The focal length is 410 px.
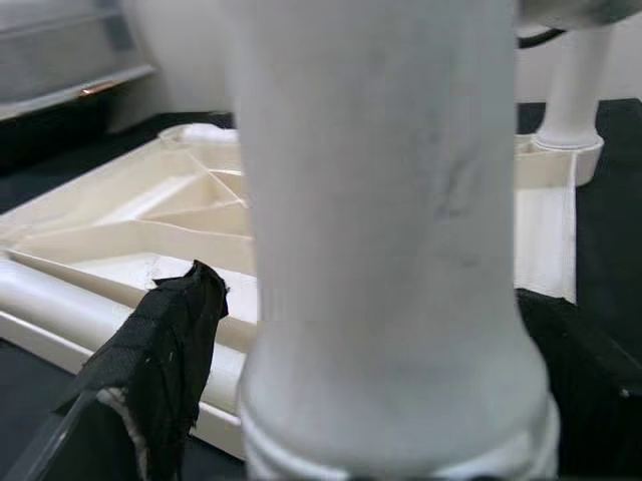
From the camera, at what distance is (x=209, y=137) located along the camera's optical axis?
50.5 cm

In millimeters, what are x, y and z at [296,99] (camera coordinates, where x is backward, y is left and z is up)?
(-50, 3, 17)

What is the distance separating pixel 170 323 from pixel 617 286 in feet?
0.87

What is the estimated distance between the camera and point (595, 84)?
346 millimetres

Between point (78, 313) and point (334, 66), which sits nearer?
point (334, 66)

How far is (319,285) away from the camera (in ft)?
0.18

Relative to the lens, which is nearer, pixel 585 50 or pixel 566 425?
pixel 566 425

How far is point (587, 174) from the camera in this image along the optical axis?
1.148 ft

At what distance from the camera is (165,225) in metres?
0.34

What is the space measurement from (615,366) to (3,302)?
34.2 centimetres

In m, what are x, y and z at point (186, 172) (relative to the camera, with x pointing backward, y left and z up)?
(-0.493, 0.168, 0.080)

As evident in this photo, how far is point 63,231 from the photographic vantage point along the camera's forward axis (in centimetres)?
35.4

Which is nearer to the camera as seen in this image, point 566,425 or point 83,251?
point 566,425

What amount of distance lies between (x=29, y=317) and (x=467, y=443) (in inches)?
11.65

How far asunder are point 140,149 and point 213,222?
0.24 m

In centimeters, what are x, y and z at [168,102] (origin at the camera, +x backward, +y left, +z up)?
(-80.6, 31.1, 27.0)

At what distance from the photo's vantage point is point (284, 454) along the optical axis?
6.3cm

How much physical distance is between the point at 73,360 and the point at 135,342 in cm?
21.8

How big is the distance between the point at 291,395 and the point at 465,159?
42 mm

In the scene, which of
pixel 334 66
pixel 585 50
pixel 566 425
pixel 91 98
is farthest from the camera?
pixel 91 98

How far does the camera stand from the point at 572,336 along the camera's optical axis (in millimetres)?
70

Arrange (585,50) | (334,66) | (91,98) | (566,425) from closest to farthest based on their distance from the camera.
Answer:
1. (334,66)
2. (566,425)
3. (585,50)
4. (91,98)

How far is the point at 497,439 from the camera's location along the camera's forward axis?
0.06m
